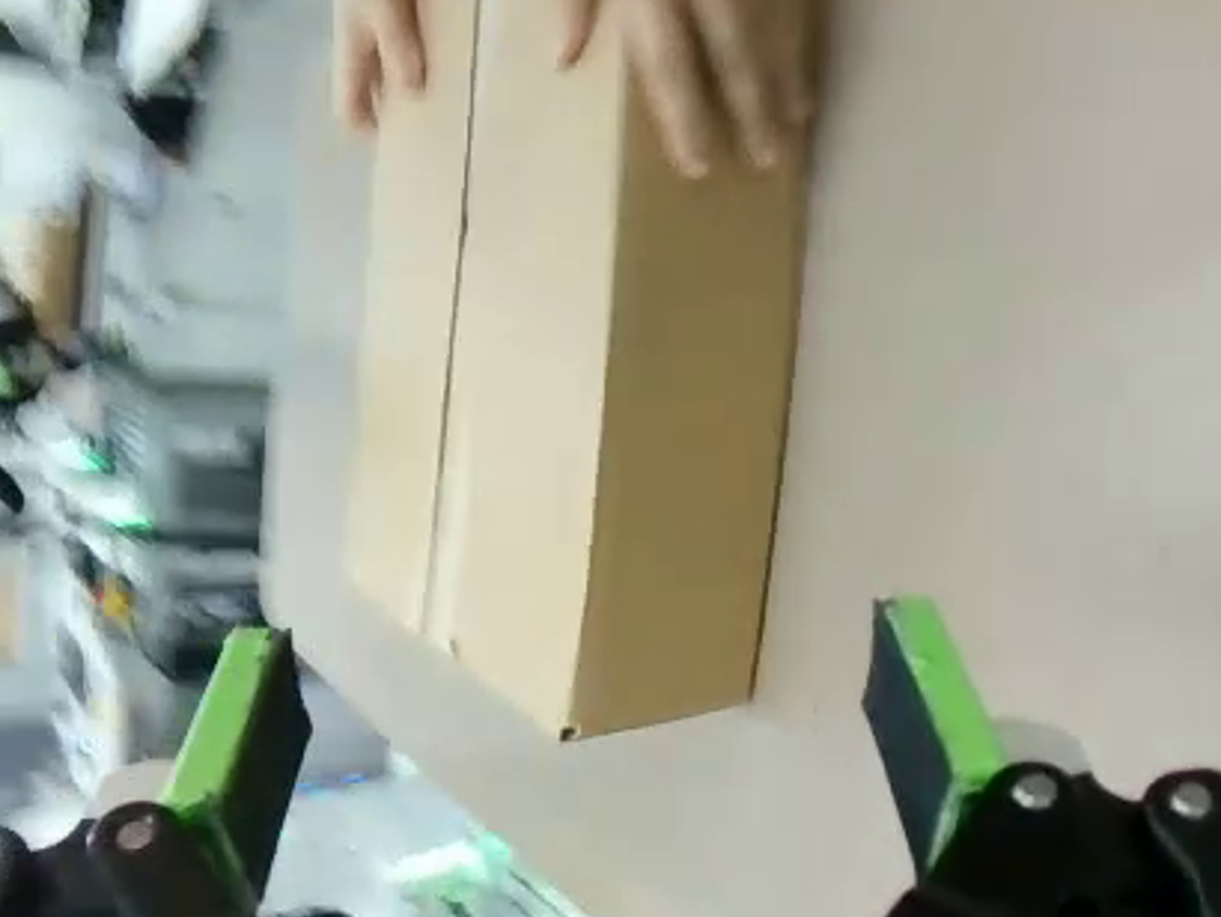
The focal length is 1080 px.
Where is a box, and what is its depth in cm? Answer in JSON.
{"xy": [582, 314], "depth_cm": 42.7}
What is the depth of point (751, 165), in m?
0.438
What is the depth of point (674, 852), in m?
0.508
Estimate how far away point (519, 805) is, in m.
0.632
